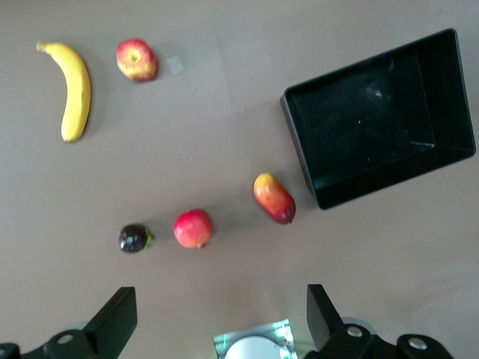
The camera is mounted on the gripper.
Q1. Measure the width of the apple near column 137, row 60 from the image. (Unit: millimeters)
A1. I'd estimate 70 millimeters.

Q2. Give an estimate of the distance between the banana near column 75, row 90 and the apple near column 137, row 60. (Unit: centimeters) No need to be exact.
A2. They're about 14 centimeters apart.

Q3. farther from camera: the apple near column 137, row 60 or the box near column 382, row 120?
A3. The box is further away.

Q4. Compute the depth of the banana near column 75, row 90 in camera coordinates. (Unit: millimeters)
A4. I'd say 550 millimeters.

